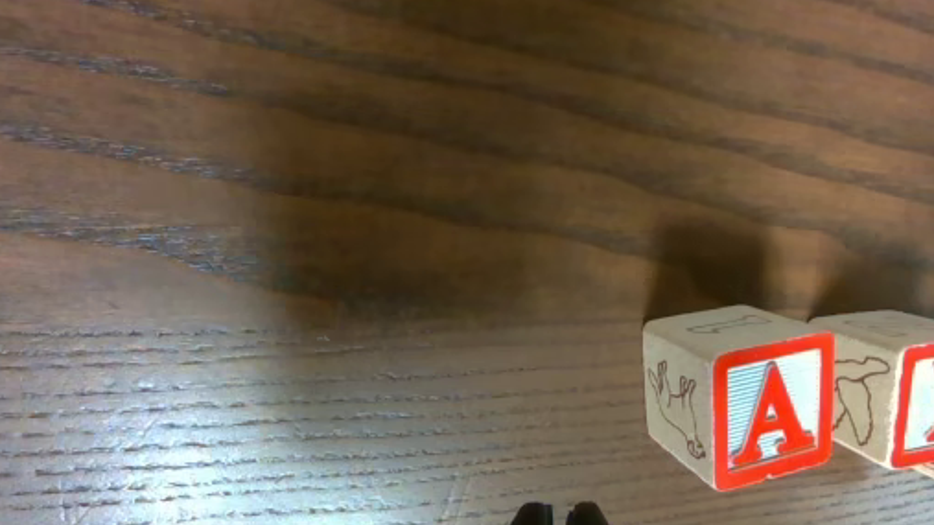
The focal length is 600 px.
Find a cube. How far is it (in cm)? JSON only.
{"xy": [737, 360], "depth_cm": 11.6}
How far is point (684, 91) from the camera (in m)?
0.132
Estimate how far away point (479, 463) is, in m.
0.136
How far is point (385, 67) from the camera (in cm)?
11.2
